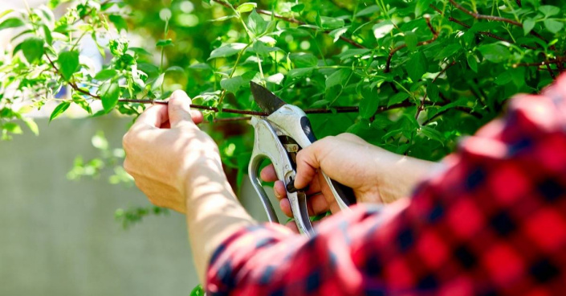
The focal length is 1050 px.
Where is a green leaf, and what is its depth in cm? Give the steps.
Location: (227, 50)
Edges: (209, 58), (246, 44)
Apparent span = √((246 - 209)² + (58 - 44)²) = 40 px
Real span ≈ 4.7 cm
Distance = focal length · real span / apparent span = 1050 · 4.7 / 40 = 123.4 cm
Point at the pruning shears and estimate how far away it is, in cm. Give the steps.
Location: (283, 155)
Edges: (259, 84), (312, 232)
Apparent span = √((312 - 259)² + (232 - 84)²) = 157 px
Real span ≈ 18.5 cm
Distance = focal length · real span / apparent span = 1050 · 18.5 / 157 = 123.7 cm
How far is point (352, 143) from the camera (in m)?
1.192
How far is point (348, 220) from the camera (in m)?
0.799
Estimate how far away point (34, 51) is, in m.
1.038
